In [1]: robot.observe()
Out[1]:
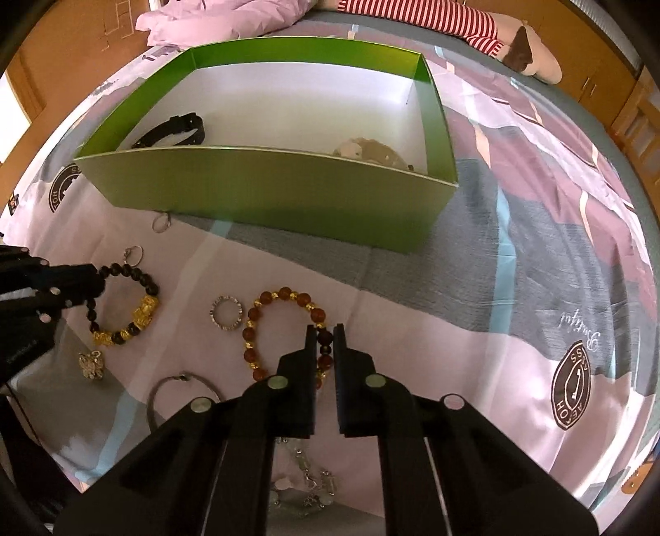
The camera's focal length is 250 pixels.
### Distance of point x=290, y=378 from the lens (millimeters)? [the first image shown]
81

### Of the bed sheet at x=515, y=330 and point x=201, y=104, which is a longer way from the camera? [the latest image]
point x=201, y=104

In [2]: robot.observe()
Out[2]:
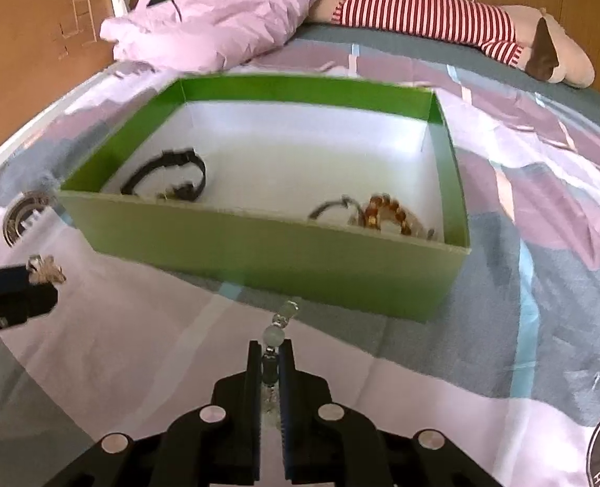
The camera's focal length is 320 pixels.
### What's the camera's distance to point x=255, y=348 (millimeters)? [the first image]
137

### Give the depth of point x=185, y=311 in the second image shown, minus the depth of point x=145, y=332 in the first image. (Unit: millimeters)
67

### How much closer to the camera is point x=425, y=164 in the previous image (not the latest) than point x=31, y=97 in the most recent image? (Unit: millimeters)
263

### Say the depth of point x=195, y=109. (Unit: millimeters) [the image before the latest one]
227

